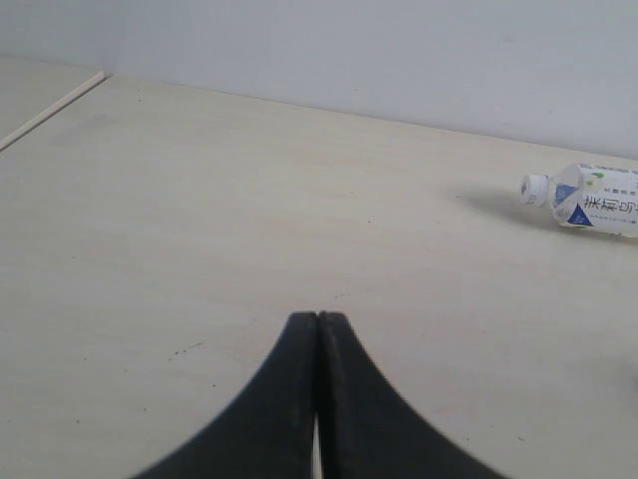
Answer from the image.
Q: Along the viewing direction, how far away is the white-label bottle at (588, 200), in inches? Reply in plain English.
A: Measured from the camera, the white-label bottle at (588, 200) is 18 in away.
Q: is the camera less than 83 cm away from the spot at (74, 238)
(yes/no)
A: Yes.
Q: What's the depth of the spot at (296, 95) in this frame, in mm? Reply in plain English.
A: Measured from the camera, the spot at (296, 95) is 673 mm away.
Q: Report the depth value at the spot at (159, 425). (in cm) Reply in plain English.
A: From the lens, the spot at (159, 425) is about 28 cm away.
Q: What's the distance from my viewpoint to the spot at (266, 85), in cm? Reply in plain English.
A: Measured from the camera, the spot at (266, 85) is 67 cm away.
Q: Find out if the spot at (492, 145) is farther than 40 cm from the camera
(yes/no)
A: Yes.
